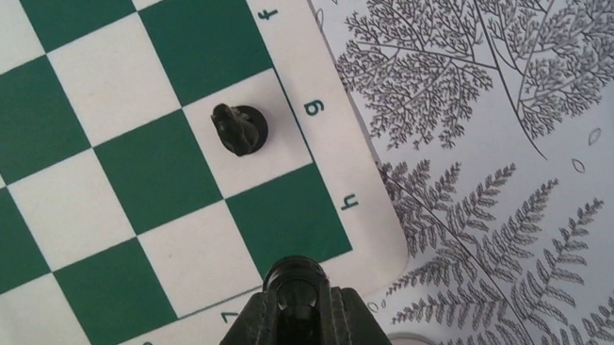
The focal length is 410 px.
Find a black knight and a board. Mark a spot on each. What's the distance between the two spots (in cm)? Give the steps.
Black knight: at (240, 128), depth ≈ 12.4 cm
Board: at (85, 185), depth ≈ 15.2 cm
Gap across the image ≈ 6.5 cm
Depth gap = 15.2 - 12.4 = 2.8 cm
Distance = √(gap across the image² + depth gap²) = √(6.5² + 2.8²) = 7.1 cm
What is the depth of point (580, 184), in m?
0.154
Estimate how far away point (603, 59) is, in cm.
14.7
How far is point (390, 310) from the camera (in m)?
0.160
